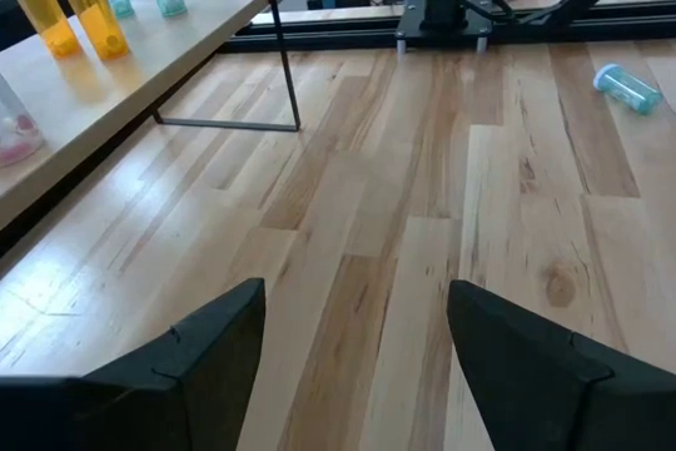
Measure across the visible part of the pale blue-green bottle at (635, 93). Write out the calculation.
Physical size: about 6.5 cm
Opposite edges: (599, 72), (656, 105)
Apparent size = sqrt((656 - 599)^2 + (105 - 72)^2) = 66 px
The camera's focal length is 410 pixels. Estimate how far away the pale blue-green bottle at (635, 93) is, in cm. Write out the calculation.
Distance = focal length * physical size / apparent size = 410 * 6.5 / 66 = 40.4 cm
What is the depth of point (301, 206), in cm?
37.0
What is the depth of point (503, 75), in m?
0.486
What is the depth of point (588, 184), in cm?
33.6
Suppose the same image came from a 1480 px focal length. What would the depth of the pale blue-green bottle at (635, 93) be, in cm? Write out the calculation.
Distance = focal length * physical size / apparent size = 1480 * 6.5 / 66 = 145.8 cm
